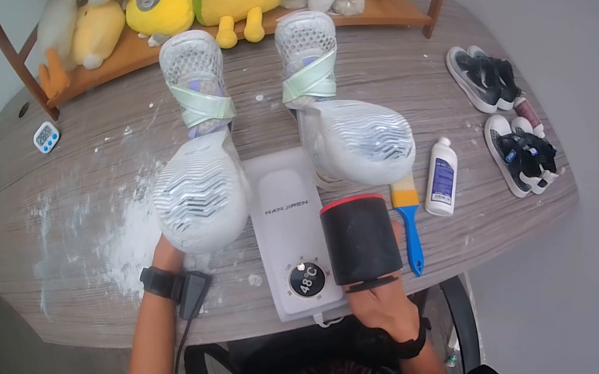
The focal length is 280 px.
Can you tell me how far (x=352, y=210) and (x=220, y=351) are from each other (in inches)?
21.32

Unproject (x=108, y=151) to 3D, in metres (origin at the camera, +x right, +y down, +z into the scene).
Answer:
(-0.385, -0.071, 0.456)

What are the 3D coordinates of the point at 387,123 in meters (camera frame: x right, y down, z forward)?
(0.066, -0.048, 0.197)

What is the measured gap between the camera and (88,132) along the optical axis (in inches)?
18.74

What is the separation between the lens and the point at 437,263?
388mm

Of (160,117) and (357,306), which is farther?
(160,117)

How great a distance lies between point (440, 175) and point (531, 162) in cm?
21.1

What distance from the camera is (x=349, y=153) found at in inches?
6.89

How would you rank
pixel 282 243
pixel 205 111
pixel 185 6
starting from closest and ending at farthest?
1. pixel 205 111
2. pixel 282 243
3. pixel 185 6

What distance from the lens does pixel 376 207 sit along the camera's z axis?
0.21 metres

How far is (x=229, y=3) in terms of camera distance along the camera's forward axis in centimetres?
42.9

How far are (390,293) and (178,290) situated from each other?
0.27m

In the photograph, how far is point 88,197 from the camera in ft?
1.39

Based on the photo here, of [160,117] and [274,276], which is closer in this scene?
[274,276]

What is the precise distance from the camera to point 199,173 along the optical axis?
0.648ft

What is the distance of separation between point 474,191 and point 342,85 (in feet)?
1.06

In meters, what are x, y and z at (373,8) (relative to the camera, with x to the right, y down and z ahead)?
(0.179, -0.448, 0.564)

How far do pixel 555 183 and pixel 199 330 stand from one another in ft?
2.62

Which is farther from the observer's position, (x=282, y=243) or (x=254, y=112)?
(x=254, y=112)

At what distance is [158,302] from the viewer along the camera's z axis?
0.32m

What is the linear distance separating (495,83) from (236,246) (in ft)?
2.04

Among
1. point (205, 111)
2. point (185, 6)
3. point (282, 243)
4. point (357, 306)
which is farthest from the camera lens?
point (185, 6)

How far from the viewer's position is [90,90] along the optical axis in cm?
51.4
